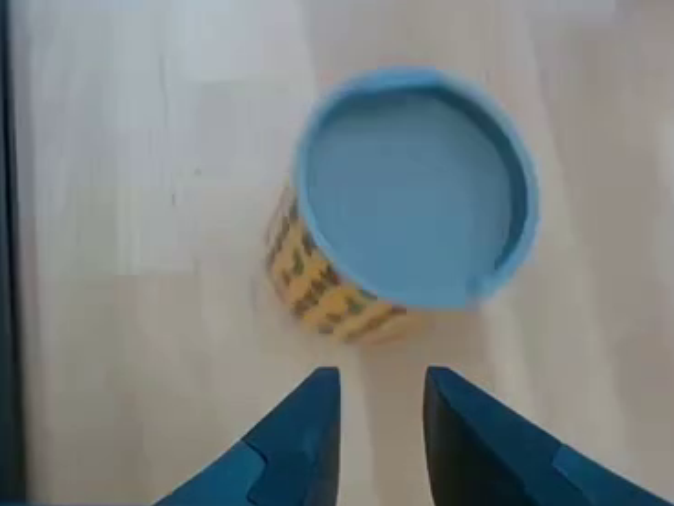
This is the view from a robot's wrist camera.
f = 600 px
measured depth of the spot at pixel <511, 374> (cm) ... 20.5
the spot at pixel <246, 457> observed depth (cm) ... 6.8
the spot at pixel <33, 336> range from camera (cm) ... 17.2
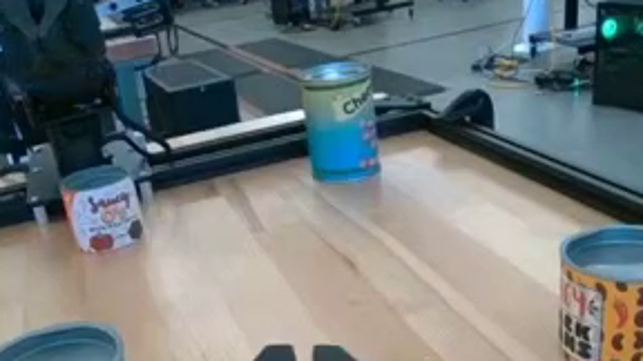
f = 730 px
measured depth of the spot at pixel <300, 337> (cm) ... 44.4
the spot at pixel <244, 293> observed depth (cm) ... 50.7
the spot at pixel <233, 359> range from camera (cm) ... 42.6
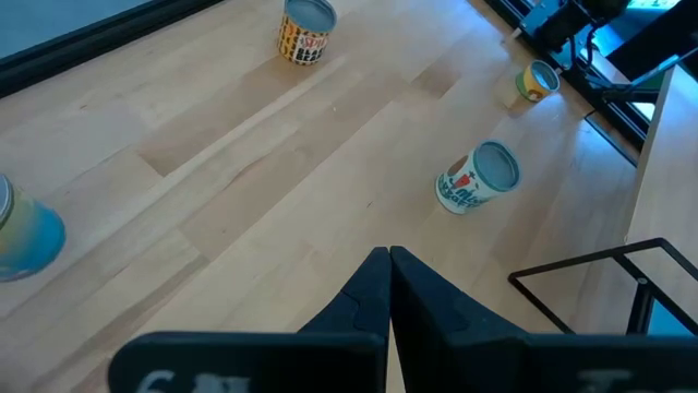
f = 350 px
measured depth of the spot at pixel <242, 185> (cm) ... 37.5
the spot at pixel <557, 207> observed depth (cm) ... 54.3
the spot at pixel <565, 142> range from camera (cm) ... 61.0
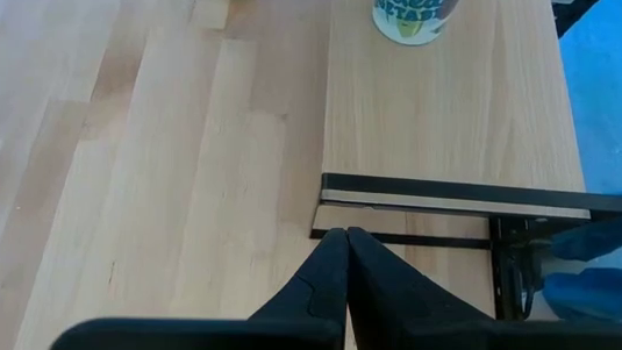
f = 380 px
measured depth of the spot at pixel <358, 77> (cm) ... 30.1
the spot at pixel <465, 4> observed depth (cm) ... 33.1
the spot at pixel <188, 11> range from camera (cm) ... 49.6
